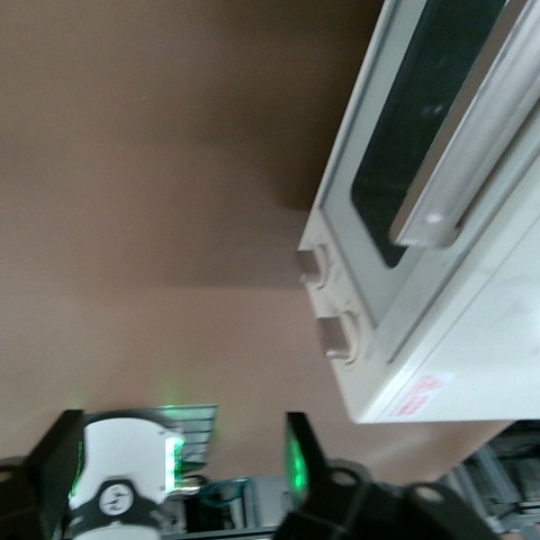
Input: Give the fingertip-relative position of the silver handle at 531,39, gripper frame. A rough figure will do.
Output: Right: 0.11 m, up: 0.13 m and forward: 0.00 m
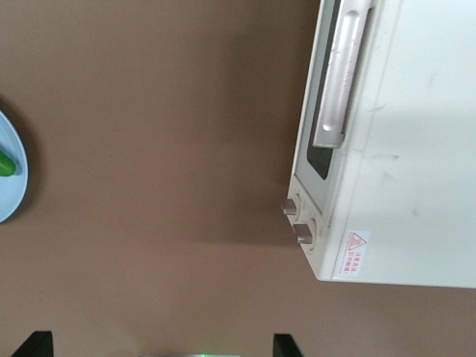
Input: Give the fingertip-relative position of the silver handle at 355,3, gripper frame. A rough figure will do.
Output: Right: 0.14 m, up: 0.20 m and forward: 0.17 m
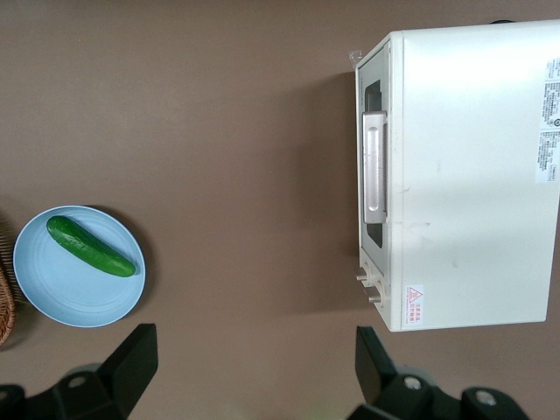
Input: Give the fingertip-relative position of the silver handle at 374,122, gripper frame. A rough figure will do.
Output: Right: 0.11 m, up: 0.12 m and forward: 0.25 m
